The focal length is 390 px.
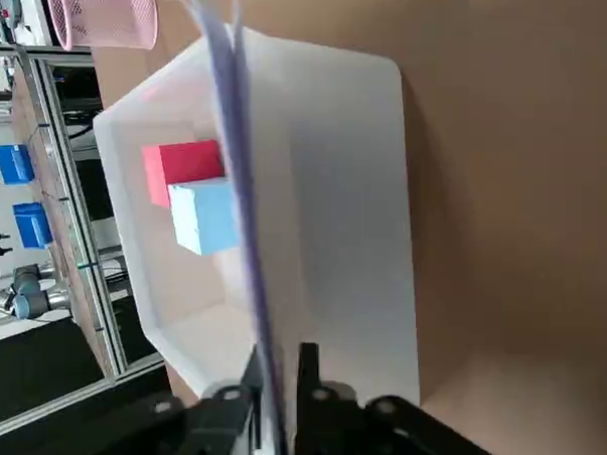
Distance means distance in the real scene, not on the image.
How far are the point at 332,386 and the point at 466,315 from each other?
0.389 feet

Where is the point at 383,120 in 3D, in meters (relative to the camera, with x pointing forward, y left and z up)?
(0.202, -0.041, 0.055)

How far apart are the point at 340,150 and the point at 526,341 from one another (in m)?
0.128

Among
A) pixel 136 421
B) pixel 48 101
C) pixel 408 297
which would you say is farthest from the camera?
pixel 48 101

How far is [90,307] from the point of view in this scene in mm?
1427

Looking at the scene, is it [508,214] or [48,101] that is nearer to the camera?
[508,214]

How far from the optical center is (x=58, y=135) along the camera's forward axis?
4.220 ft

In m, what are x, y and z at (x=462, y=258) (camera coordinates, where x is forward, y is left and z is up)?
(0.203, -0.083, -0.016)

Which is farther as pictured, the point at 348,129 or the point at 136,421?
the point at 348,129

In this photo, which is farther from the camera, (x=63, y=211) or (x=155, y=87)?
(x=63, y=211)

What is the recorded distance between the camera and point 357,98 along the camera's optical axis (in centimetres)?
18.9

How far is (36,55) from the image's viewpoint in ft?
4.032

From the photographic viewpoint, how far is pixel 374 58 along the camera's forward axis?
200 millimetres

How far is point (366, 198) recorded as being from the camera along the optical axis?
0.656ft

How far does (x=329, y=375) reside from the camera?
195 millimetres

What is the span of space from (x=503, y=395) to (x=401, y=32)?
197mm

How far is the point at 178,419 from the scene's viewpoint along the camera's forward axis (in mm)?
102

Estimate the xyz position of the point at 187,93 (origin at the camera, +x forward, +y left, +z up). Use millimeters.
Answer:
(275, 81, 94)

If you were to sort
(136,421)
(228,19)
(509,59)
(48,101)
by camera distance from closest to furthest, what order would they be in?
(136,421) < (509,59) < (228,19) < (48,101)

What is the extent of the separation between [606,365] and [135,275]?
1.356 feet

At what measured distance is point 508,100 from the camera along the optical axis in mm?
169

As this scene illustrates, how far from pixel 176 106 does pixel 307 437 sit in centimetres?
30.6
